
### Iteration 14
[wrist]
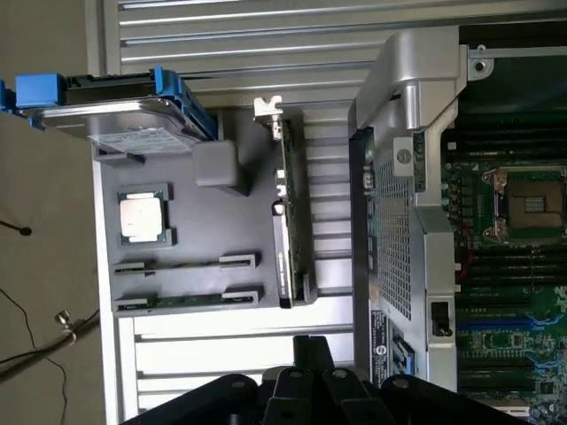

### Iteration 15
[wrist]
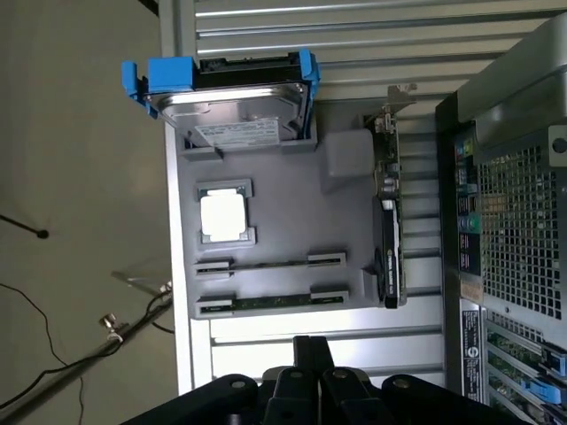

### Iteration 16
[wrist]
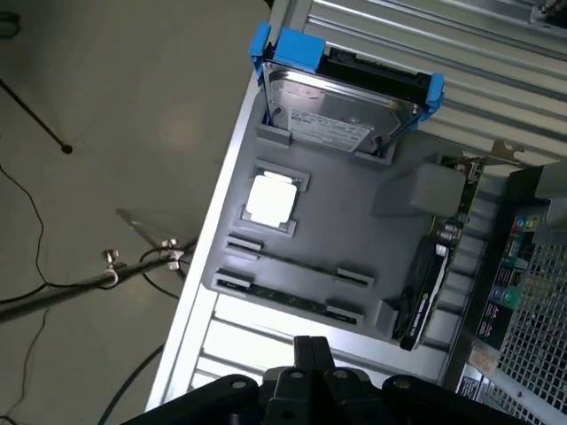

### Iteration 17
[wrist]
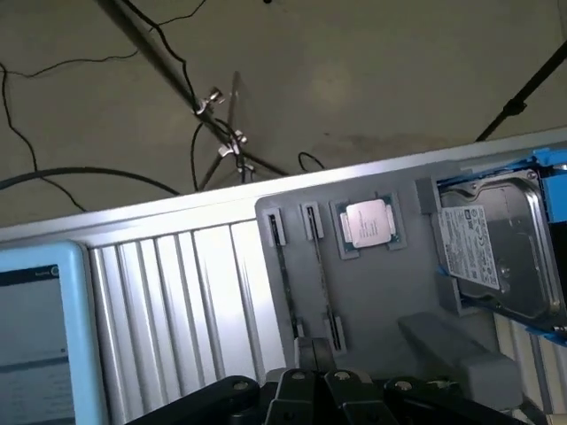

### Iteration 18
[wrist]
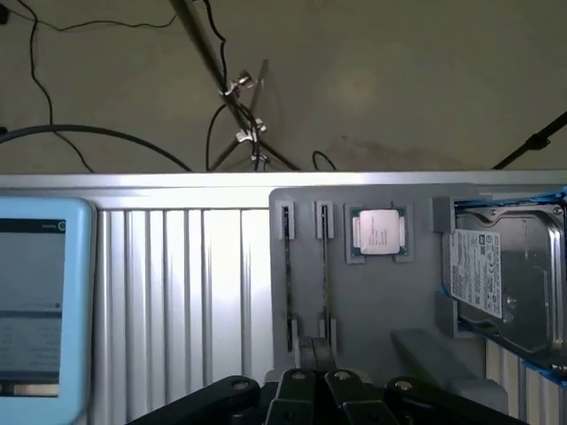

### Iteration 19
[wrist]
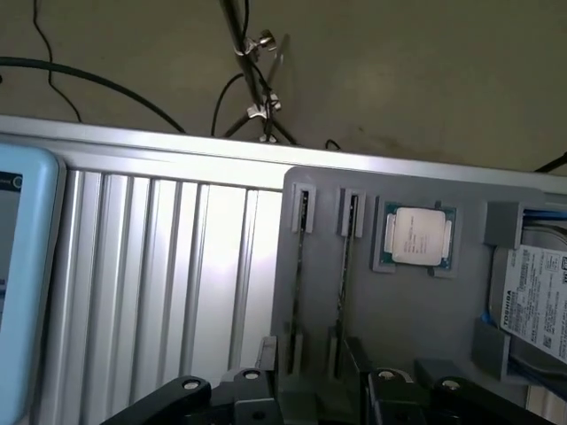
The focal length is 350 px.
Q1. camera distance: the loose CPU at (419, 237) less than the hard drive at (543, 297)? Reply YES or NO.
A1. NO.

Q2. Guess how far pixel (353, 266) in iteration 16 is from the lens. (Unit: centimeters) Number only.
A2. 34.5

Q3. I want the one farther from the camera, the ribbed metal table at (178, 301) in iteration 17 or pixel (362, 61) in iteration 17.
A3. pixel (362, 61) in iteration 17

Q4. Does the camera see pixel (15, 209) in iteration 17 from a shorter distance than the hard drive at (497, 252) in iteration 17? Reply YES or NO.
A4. NO.

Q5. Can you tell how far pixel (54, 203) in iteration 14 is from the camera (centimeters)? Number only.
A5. 124.3

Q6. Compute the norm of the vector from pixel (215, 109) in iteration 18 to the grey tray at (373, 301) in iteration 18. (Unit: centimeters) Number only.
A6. 103.5

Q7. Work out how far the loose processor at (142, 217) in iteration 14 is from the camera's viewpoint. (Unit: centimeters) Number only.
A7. 35.3

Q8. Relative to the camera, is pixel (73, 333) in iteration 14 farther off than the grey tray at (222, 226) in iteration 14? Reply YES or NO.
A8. YES.

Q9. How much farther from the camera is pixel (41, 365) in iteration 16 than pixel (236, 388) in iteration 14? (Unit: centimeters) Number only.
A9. 112.7

